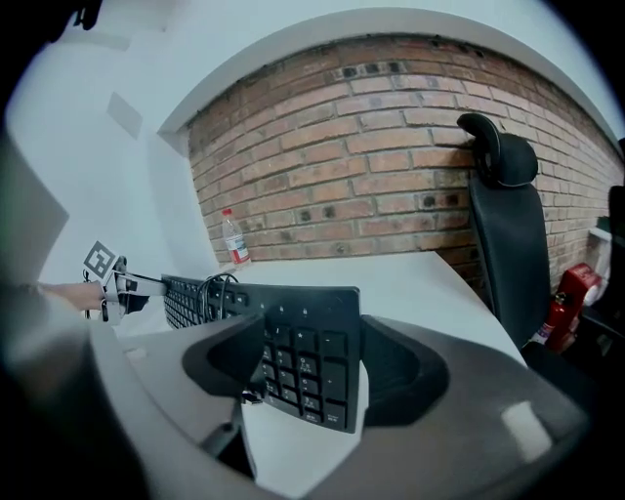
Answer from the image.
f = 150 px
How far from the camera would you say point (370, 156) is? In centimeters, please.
35 cm.
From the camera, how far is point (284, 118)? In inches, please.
15 in.
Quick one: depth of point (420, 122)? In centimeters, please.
28 cm.
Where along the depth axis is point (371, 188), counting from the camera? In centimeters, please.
38 cm.
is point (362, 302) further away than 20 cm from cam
Yes.
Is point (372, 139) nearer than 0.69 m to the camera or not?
Yes.
